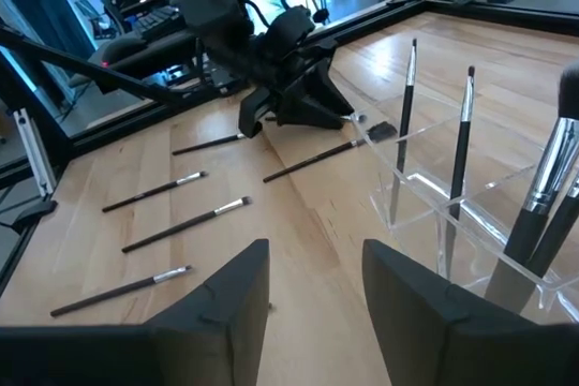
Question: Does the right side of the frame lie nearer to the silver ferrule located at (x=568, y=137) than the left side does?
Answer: yes

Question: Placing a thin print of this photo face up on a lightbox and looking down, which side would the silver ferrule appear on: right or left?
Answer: right

